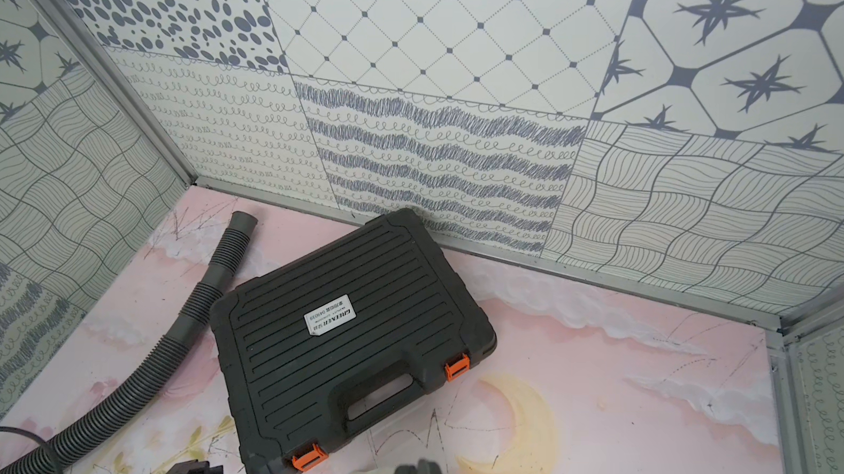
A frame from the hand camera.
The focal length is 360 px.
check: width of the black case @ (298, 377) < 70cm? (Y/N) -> Y
